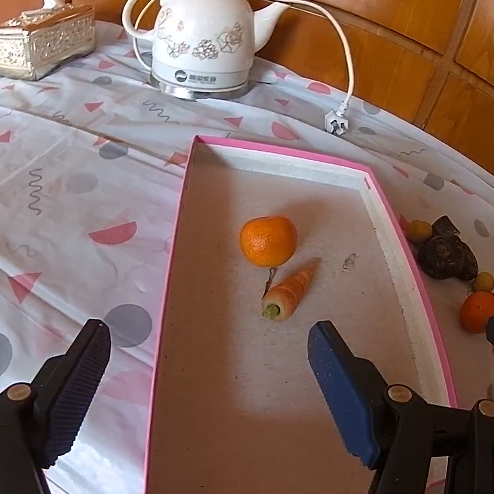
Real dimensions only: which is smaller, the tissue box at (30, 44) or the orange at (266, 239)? the orange
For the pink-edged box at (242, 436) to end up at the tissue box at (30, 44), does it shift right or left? left
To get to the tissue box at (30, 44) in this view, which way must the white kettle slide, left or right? left
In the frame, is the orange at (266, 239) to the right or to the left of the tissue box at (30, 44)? right
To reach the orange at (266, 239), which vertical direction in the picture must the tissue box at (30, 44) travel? down
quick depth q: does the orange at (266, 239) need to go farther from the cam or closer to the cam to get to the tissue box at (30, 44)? farther
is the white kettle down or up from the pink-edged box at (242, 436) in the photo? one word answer up
